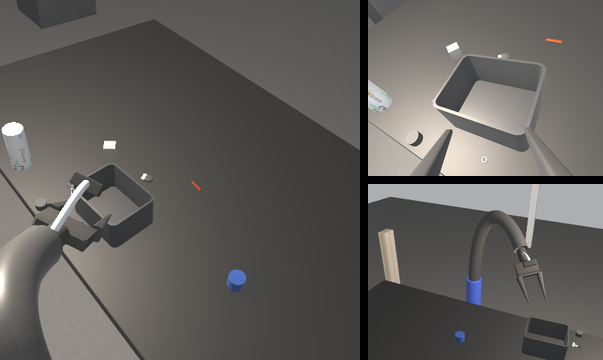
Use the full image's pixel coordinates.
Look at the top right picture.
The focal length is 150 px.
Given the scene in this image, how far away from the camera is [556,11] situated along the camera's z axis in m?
0.483

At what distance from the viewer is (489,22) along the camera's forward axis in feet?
1.777

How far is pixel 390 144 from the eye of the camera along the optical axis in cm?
131.0

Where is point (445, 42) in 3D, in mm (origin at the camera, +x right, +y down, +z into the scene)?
(-138, -159, 535)

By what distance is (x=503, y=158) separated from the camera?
27.1 centimetres

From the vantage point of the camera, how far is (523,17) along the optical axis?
509 mm

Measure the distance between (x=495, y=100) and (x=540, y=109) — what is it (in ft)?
0.315

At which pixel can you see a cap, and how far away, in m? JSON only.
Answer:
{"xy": [414, 138], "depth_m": 0.319}

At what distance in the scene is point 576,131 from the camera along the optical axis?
268 mm

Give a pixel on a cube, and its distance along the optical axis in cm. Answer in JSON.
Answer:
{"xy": [454, 51], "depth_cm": 44.2}

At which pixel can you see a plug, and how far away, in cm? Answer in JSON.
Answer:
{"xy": [503, 56], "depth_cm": 40.8}

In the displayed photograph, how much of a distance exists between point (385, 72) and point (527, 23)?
49.2 centimetres

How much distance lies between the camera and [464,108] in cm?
35.0

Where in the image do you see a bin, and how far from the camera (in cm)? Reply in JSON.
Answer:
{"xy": [494, 98], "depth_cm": 34.7}

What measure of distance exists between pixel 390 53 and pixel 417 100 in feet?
0.988

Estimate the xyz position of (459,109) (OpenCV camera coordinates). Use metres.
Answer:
(-0.058, 0.050, 0.351)

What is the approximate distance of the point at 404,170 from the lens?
114.8 cm

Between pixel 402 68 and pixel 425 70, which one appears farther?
pixel 402 68

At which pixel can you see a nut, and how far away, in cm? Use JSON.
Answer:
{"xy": [483, 158], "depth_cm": 27.6}

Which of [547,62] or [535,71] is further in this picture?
[547,62]

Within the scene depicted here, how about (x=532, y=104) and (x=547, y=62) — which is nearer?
(x=532, y=104)

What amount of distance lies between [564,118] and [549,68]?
0.128 m
